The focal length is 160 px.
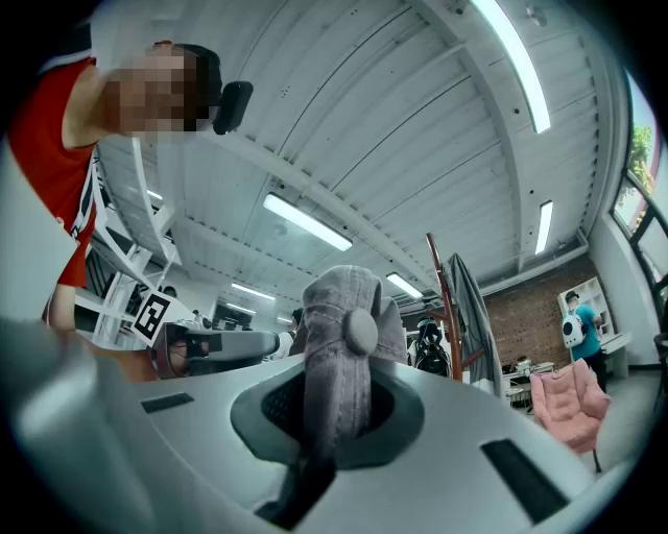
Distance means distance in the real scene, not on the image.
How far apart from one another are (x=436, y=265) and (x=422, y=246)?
82.18 inches

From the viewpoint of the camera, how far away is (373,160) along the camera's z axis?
1399mm

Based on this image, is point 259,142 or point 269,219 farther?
point 269,219

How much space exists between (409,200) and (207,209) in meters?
2.987

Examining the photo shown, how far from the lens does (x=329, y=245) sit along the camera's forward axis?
262.9 cm

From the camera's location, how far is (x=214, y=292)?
15.670 feet

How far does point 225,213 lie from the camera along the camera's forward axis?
2136 mm

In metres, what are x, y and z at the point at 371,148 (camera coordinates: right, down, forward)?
(0.352, -1.143, 1.304)

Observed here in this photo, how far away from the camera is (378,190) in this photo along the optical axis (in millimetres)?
1684

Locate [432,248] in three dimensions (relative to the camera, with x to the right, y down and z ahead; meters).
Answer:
(0.432, -0.077, 0.630)

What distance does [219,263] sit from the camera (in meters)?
3.495

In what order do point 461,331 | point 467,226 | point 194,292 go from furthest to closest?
1. point 194,292
2. point 467,226
3. point 461,331

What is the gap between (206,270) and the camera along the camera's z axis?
3.890 metres

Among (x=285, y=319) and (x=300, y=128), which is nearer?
(x=300, y=128)

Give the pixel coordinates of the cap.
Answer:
[349, 313]

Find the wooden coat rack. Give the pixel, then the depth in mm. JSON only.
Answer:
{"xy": [448, 302], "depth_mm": 494}

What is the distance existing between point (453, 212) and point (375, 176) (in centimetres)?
117.9

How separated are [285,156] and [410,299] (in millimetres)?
4155

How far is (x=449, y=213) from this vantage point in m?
1.772
